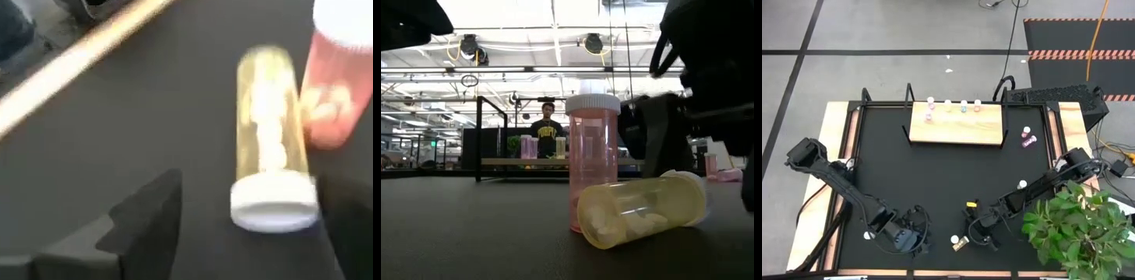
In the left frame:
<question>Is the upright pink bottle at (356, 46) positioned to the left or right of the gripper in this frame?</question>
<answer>From what I can see, right.</answer>
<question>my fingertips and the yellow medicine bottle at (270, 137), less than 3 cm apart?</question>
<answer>Yes</answer>
